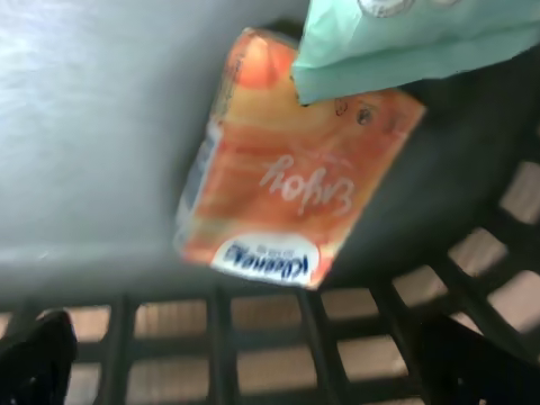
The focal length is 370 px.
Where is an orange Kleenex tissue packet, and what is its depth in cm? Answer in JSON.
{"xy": [293, 192], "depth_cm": 10.6}
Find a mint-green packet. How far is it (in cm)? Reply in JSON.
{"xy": [422, 41], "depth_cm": 8.6}
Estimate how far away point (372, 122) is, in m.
0.099
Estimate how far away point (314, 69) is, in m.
0.087
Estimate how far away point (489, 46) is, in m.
0.091
